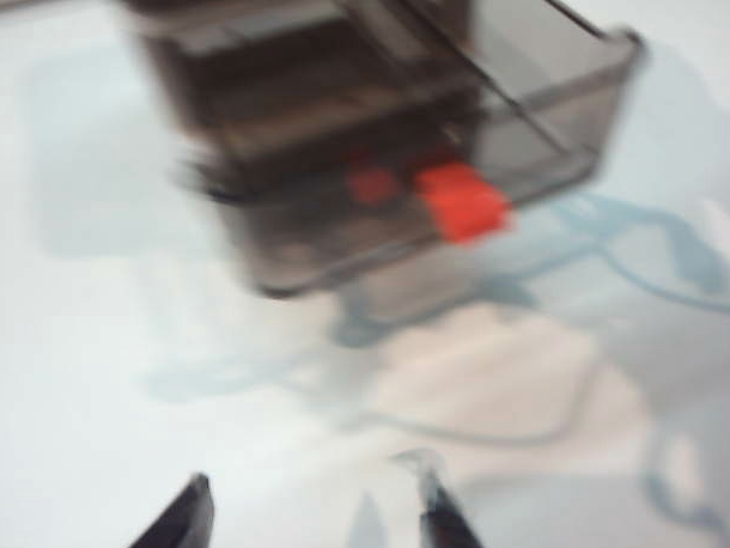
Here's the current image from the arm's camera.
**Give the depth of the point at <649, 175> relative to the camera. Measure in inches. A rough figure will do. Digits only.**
11

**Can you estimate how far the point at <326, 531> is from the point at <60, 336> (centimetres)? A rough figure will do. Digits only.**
14

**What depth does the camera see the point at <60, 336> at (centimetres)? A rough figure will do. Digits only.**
23

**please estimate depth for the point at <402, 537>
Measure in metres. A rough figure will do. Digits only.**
0.18

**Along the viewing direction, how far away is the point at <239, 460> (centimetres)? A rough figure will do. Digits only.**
19

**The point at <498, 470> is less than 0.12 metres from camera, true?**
nope

